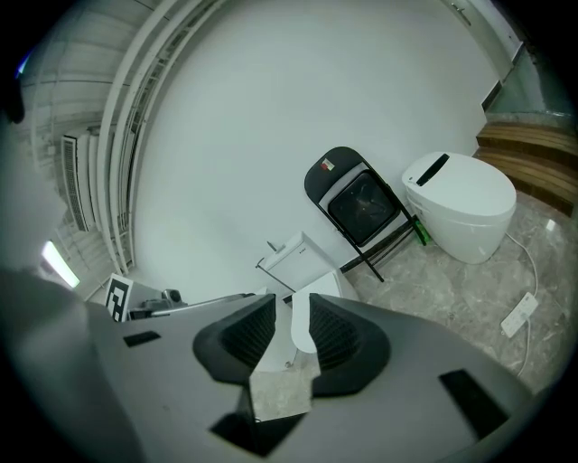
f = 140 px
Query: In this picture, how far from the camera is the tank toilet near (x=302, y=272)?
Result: approx. 35.4 inches
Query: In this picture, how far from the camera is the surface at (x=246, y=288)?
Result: approx. 60.9 inches
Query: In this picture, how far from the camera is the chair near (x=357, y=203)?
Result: approx. 34.4 inches
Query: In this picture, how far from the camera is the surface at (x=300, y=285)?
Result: approx. 37.5 inches
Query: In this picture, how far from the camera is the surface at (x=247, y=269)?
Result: approx. 54.8 inches
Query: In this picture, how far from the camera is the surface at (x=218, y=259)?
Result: approx. 55.5 inches
